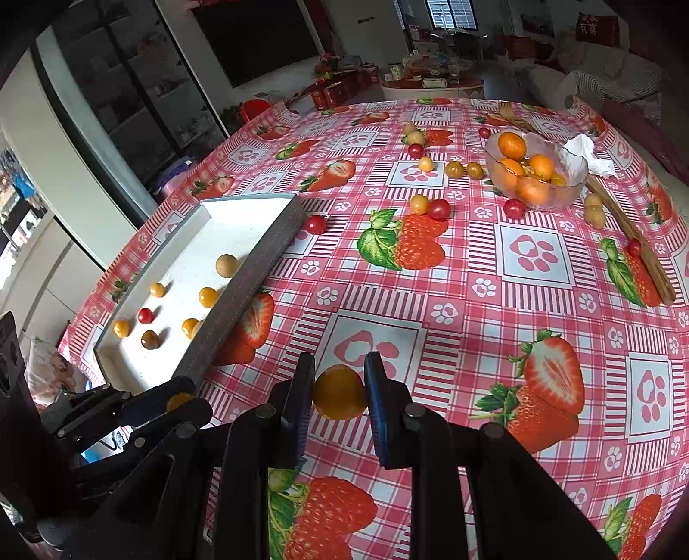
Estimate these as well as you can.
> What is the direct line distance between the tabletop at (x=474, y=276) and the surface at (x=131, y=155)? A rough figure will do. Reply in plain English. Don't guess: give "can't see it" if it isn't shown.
roughly 1915 millimetres
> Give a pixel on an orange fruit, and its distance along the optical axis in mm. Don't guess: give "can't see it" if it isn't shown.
(x=339, y=393), 106 millimetres
